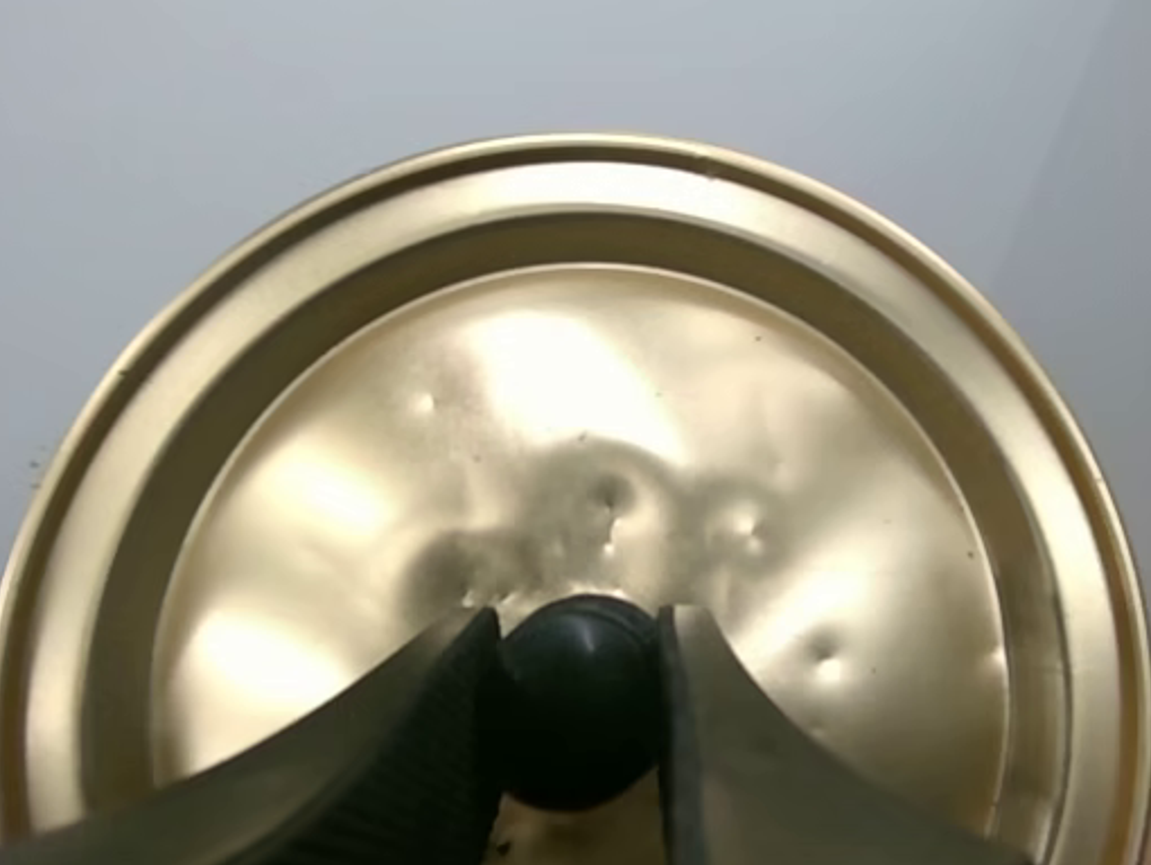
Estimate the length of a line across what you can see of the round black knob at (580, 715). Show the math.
Actual size: about 2.8 cm
Endpoints: (580, 597), (580, 809)
Size in the image = 809 - 597 = 212 px
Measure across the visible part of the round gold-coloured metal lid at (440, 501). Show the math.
Actual size: about 16.3 cm
Endpoints: (57, 462), (1134, 574)
Size in the image = sqrt((1134 - 57)^2 + (574 - 462)^2) = 1083 px
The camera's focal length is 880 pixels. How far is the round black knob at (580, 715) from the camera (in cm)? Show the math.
Distance = focal length * actual size / size in the image = 880 * 2.8 / 212 = 11.6 cm
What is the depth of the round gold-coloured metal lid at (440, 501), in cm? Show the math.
Distance = focal length * actual size / size in the image = 880 * 16.3 / 1083 = 13.2 cm
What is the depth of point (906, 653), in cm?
14.0
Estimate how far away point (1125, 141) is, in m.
0.582
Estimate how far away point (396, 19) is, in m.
0.377
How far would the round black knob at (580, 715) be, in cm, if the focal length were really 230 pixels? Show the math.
Distance = focal length * actual size / size in the image = 230 * 2.8 / 212 = 3.0 cm
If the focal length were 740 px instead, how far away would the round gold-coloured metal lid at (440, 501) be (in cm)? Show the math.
Distance = focal length * actual size / size in the image = 740 * 16.3 / 1083 = 11.1 cm
